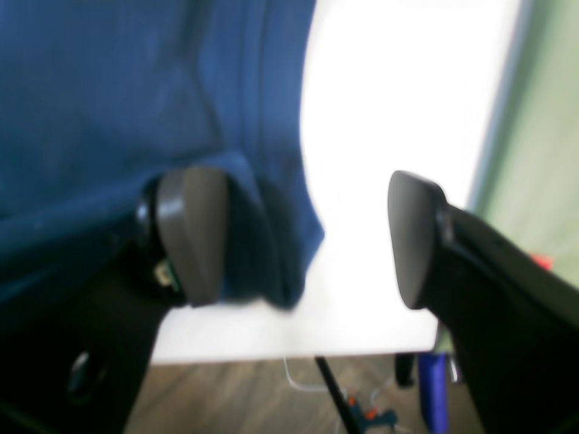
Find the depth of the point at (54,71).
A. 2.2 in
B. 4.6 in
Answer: B. 4.6 in
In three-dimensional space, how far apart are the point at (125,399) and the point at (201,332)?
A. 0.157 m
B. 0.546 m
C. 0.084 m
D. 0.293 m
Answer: C. 0.084 m
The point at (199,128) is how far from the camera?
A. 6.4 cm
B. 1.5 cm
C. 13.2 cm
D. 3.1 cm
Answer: C. 13.2 cm
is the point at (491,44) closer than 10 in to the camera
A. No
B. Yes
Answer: B. Yes
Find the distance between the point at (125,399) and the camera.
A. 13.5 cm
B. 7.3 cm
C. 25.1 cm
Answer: B. 7.3 cm
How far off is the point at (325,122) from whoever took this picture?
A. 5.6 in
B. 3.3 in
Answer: A. 5.6 in
